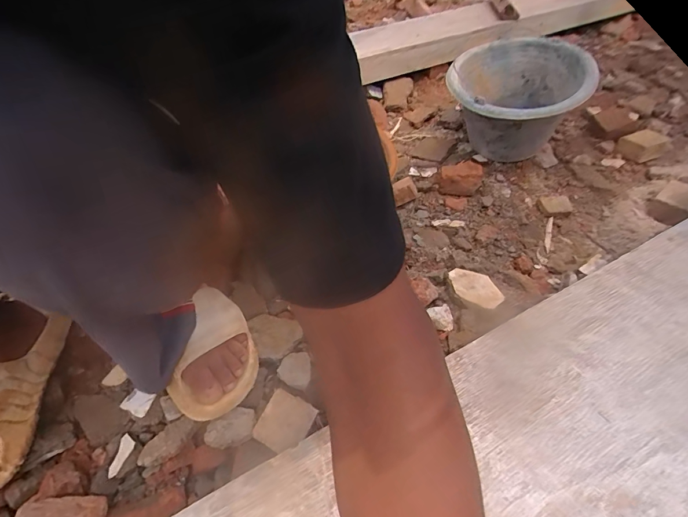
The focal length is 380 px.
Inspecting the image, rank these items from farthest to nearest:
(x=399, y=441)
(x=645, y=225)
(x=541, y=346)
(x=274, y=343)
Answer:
(x=645, y=225)
(x=274, y=343)
(x=541, y=346)
(x=399, y=441)

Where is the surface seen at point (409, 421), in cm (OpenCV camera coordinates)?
(3.2, 8.0, 18.7)

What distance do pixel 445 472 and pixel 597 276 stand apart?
40.8 centimetres

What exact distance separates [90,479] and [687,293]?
2.406 ft

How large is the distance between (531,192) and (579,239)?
0.130 m

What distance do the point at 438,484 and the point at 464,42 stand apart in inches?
47.05

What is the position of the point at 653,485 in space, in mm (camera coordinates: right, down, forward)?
(253, 185, 311)

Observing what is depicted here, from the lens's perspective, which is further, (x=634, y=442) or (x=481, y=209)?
(x=481, y=209)

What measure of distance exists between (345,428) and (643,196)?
30.98 inches

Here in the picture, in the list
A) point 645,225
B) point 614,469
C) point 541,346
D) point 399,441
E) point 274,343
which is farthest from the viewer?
point 645,225

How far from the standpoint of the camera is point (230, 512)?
0.321 metres

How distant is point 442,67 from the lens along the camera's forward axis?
1101mm

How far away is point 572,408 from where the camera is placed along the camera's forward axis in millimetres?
364

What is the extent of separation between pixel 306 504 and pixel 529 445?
0.205m

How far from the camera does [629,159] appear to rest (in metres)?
0.777

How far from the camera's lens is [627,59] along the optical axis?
1200mm

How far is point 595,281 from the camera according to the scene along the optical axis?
0.473 meters

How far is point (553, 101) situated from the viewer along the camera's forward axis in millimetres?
803

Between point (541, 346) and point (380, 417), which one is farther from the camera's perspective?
point (541, 346)

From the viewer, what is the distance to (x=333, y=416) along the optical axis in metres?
0.211

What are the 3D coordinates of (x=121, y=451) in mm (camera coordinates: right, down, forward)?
(-269, 233, 459)

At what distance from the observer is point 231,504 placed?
325 millimetres
